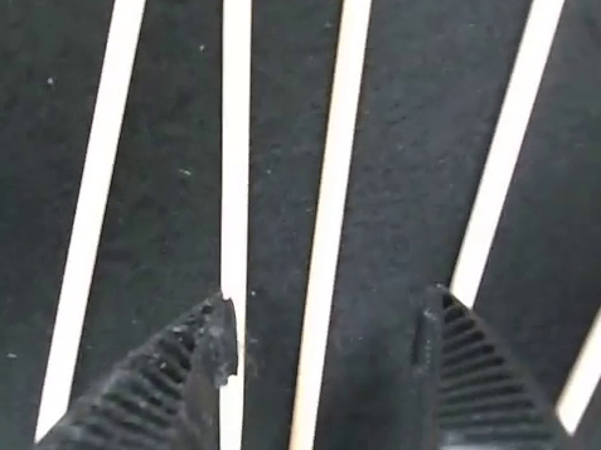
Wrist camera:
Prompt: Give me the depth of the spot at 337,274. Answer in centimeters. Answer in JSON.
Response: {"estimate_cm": 14}

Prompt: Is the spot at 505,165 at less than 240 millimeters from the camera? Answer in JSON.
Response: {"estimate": true}

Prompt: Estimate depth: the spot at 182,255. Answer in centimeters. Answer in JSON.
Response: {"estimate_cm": 13}

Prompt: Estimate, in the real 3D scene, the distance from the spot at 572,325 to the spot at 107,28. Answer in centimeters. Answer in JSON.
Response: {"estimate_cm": 13}

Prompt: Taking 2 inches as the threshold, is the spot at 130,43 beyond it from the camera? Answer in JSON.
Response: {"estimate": true}

